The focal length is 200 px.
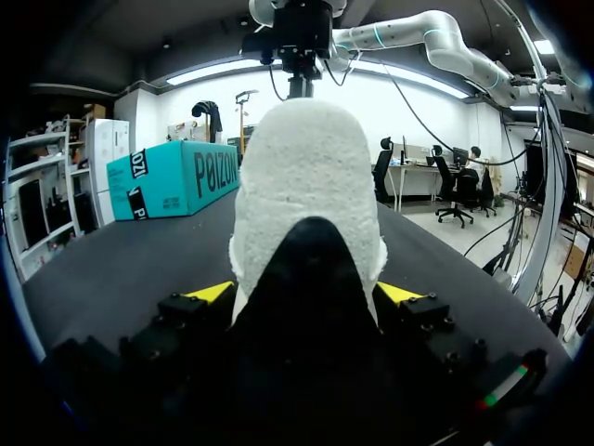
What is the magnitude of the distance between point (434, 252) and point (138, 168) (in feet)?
1.806

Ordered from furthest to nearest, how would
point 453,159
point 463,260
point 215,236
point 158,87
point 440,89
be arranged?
point 453,159, point 440,89, point 158,87, point 215,236, point 463,260

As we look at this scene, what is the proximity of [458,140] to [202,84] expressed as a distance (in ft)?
16.913

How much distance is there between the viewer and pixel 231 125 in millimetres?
2837

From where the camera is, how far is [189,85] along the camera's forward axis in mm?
2490

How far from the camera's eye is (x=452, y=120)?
275.5 cm

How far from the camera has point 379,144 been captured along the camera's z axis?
117.68 inches

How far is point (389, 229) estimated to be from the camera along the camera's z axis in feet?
0.844

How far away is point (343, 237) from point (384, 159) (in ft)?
8.024

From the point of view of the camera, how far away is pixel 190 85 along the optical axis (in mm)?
2492

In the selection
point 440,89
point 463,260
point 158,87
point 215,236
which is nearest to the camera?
point 463,260

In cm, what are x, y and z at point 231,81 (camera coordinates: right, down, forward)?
(-118.4, -234.0, 257.9)

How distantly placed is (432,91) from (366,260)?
4386 mm

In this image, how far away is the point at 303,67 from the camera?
0.593 feet

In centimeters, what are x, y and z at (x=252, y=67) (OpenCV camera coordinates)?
(-79.0, -248.1, 243.3)

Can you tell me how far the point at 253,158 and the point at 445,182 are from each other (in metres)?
2.889

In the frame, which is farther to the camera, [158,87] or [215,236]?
[158,87]

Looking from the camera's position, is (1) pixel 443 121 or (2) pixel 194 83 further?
(1) pixel 443 121

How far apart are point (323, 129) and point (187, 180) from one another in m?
0.373

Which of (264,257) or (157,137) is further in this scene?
(157,137)

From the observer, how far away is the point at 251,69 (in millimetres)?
2479

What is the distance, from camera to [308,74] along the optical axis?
197 mm

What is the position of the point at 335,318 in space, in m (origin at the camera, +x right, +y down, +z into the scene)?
(0.013, 0.038, 0.067)
